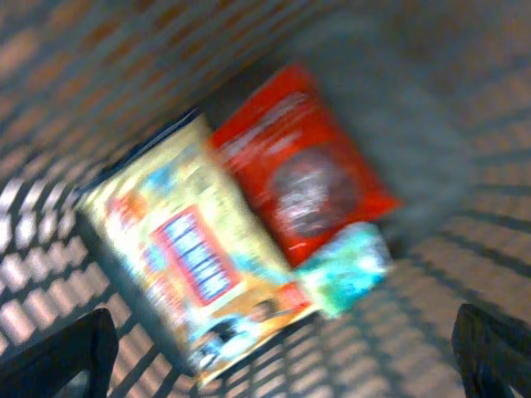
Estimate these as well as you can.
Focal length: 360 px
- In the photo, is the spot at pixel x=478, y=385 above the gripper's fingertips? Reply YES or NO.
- NO
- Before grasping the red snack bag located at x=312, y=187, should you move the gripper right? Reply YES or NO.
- YES
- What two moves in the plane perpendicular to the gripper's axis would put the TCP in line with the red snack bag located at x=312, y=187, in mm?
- right by 22 mm, down by 61 mm
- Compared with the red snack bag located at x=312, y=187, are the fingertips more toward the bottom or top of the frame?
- bottom
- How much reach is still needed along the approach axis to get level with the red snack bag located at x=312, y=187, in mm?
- 227 mm
